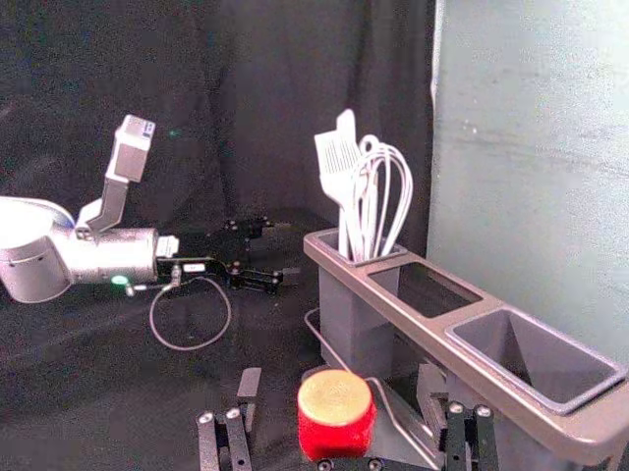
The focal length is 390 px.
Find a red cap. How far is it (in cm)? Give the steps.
Position in the image: (336, 421)
Edges: (298, 415), (376, 412)
Apparent size = sqrt((376 - 298)^2 + (415 - 412)^2) = 78 px
Actual size ≈ 2.7 cm
Distance = focal length * actual size / apparent size = 390 * 2.7 / 78 = 13.5 cm
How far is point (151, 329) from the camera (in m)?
0.48
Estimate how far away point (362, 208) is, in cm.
31.0
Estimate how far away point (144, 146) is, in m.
0.31
